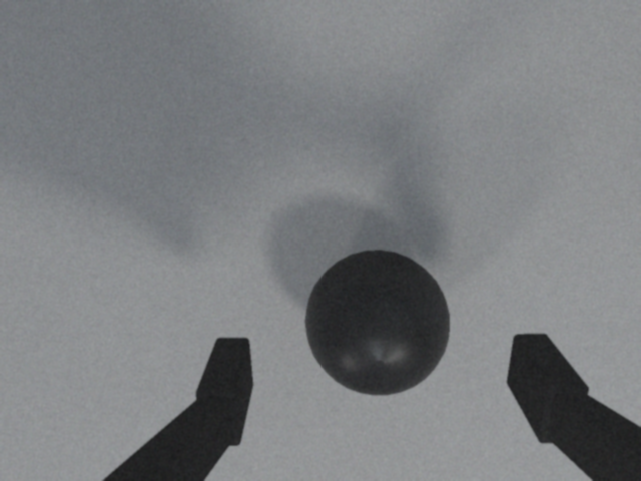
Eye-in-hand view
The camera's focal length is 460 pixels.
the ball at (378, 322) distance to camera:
11 cm.
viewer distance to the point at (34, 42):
13 cm.
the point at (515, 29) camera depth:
12 cm.
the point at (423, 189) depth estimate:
14 cm.
